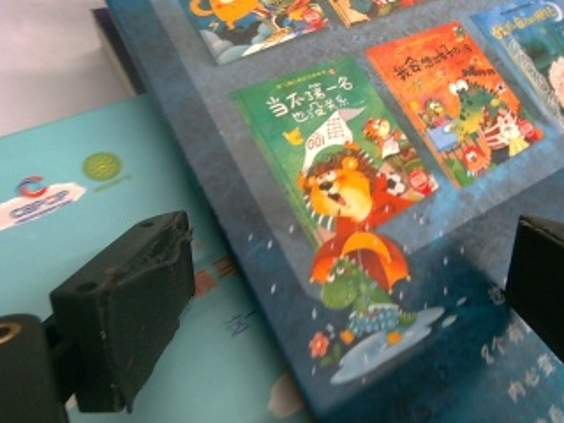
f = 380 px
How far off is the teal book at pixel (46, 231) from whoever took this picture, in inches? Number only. 4.0
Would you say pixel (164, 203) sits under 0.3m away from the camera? yes
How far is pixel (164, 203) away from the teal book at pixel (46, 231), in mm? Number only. 29
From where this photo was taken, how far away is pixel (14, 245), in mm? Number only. 98
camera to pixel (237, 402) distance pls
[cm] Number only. 9.1
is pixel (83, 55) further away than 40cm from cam no
